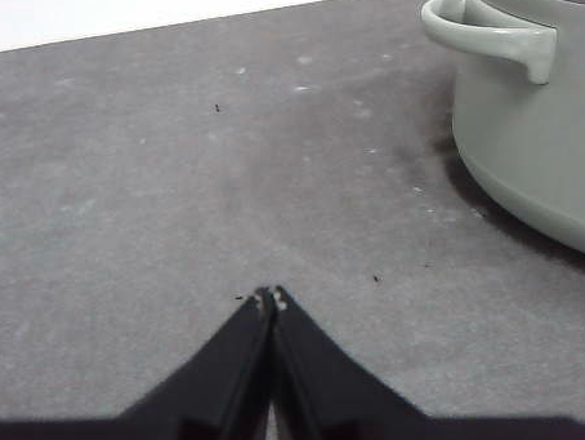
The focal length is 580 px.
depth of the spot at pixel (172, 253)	35 cm
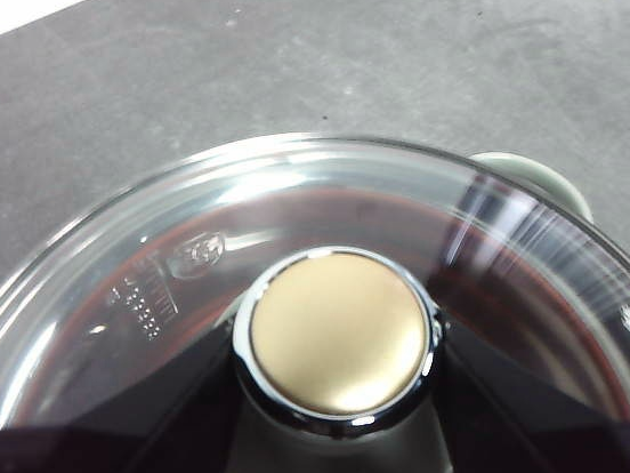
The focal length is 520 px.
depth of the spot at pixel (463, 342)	11 cm
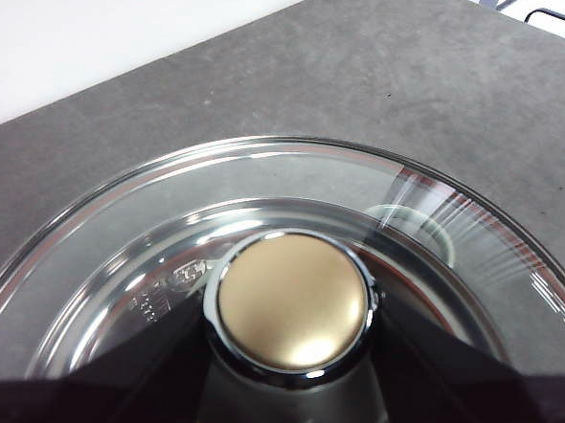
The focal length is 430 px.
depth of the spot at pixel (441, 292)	17 cm
